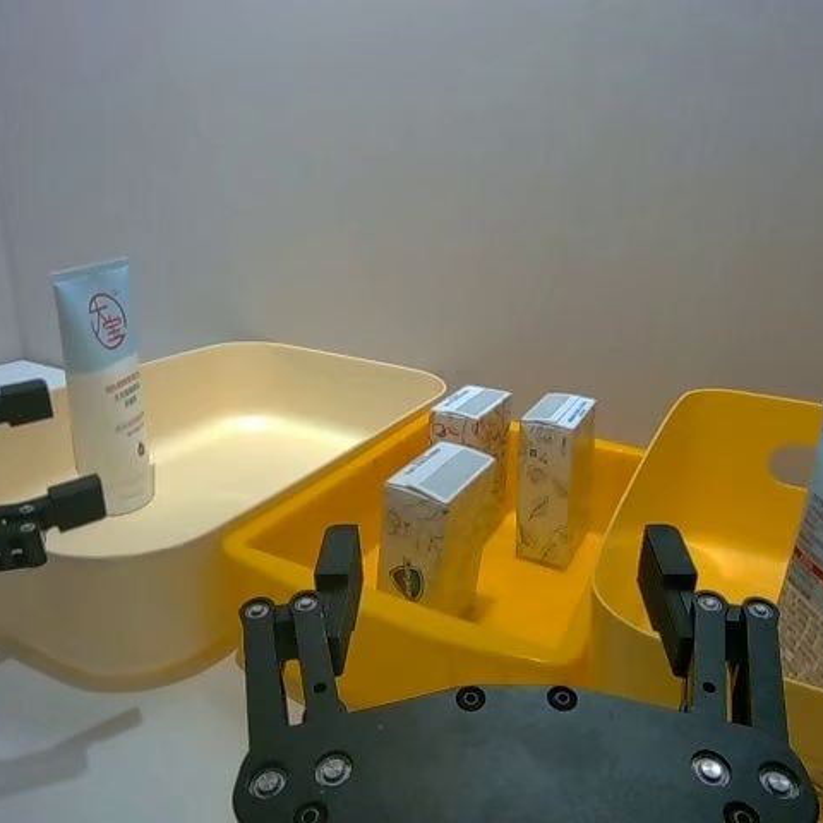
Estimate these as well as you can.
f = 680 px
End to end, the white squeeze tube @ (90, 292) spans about 17.4cm.
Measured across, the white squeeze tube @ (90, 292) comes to 4.7cm.
